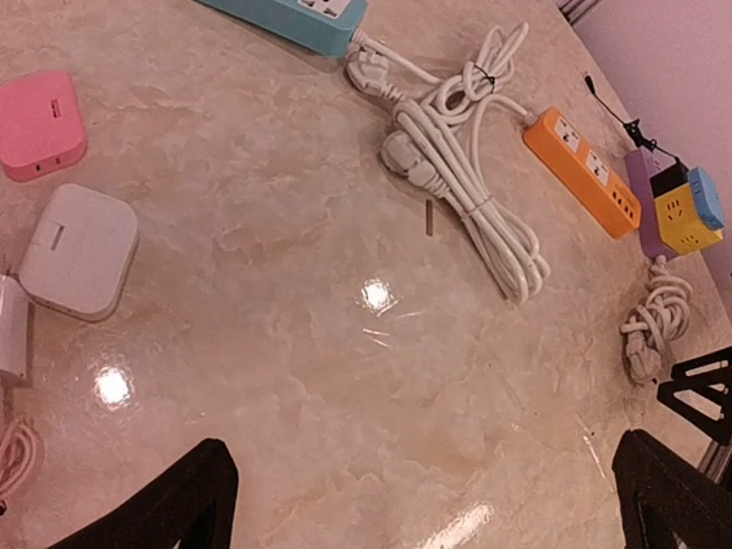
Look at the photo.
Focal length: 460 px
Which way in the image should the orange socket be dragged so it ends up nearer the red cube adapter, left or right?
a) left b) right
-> a) left
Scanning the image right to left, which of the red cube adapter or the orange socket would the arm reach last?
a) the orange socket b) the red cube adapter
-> b) the red cube adapter
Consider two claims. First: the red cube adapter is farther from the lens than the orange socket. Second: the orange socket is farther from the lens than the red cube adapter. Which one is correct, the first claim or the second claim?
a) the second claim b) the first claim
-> a) the second claim
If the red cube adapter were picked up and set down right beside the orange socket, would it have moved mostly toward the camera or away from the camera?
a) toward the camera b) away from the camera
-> b) away from the camera
